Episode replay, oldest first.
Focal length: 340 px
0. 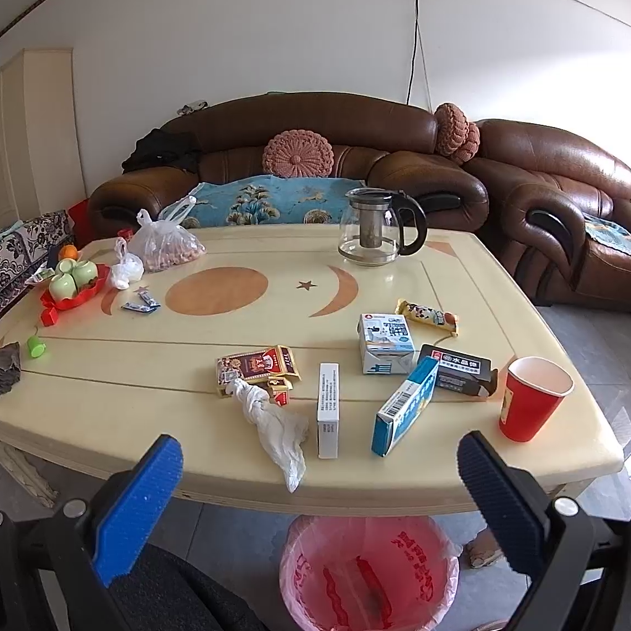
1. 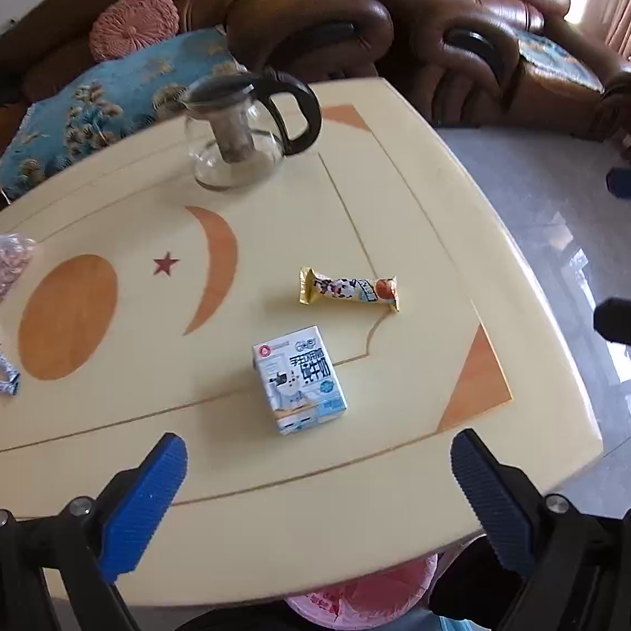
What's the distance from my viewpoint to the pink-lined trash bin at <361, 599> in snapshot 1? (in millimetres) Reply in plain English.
Along the camera's viewing axis, the pink-lined trash bin at <361, 599> in snapshot 1 is 482 millimeters out.

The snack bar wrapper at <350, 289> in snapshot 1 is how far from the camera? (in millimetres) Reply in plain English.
The snack bar wrapper at <350, 289> in snapshot 1 sits 348 millimeters from the camera.

